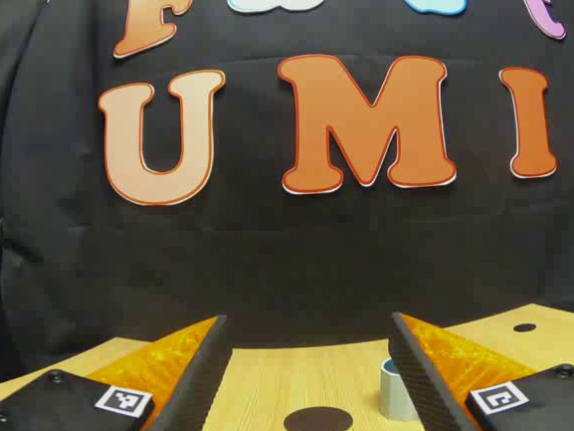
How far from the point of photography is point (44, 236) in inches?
23.18

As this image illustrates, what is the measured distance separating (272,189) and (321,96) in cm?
21.6

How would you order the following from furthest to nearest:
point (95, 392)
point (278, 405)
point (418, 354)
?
point (278, 405), point (418, 354), point (95, 392)

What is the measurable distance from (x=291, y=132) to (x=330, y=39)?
0.769ft

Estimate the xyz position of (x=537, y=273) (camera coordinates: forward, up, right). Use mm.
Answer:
(580, -177, 592)

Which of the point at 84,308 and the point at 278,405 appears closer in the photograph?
the point at 278,405

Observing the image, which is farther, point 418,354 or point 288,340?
point 288,340

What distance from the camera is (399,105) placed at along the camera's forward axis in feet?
1.77

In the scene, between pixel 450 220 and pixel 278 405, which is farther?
pixel 450 220

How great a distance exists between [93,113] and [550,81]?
1.07 metres

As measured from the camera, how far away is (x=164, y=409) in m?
0.07

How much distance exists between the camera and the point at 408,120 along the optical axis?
1.784ft

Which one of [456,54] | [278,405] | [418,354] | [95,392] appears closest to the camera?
[95,392]

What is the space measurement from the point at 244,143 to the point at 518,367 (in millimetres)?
553

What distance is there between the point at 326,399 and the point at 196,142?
0.53 meters

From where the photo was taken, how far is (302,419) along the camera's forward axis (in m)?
0.33

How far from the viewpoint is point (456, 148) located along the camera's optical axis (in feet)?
1.81

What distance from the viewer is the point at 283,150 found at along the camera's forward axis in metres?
0.56

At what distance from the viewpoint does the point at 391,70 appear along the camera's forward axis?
530 mm

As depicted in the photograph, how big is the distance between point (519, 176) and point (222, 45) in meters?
0.70

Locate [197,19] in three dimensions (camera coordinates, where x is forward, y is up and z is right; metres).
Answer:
(0.538, 0.464, -0.201)

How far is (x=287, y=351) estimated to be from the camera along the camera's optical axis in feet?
1.86

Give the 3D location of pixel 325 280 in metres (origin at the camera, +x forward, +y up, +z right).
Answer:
(0.594, -0.141, 0.072)
